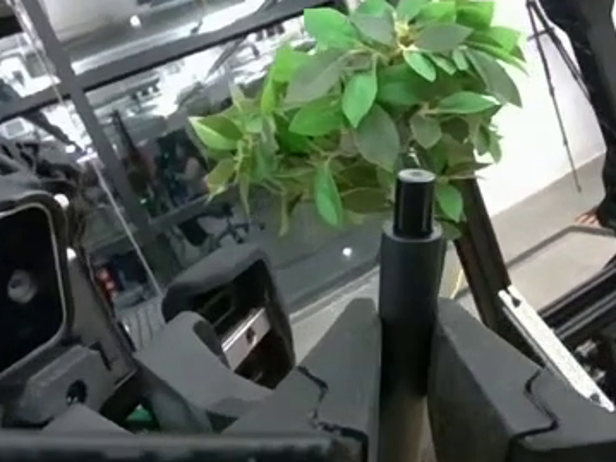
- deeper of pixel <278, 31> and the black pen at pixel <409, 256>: pixel <278, 31>
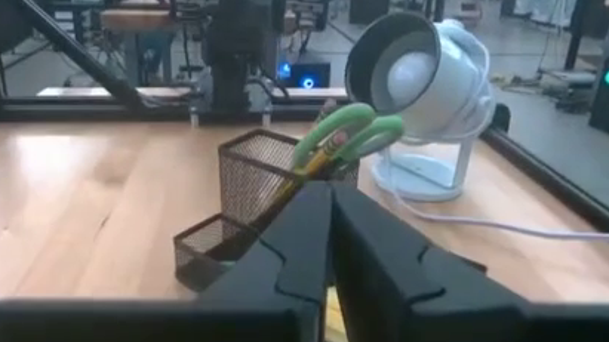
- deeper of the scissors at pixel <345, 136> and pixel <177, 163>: pixel <177, 163>
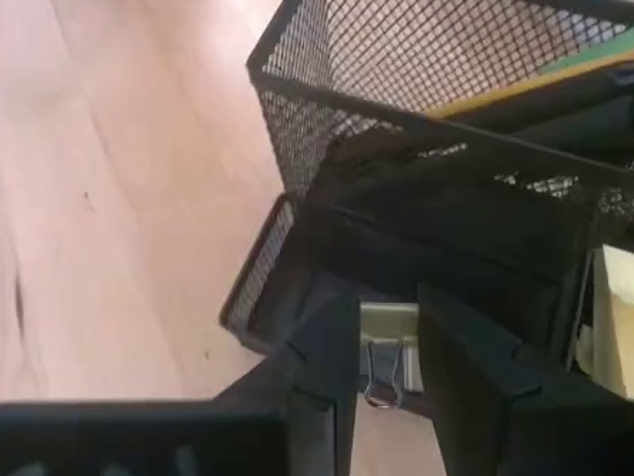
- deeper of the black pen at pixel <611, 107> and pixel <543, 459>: black pen at pixel <611, 107>
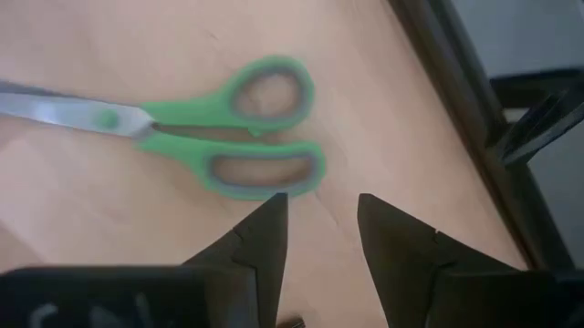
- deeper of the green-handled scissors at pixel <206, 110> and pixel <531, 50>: pixel <531, 50>
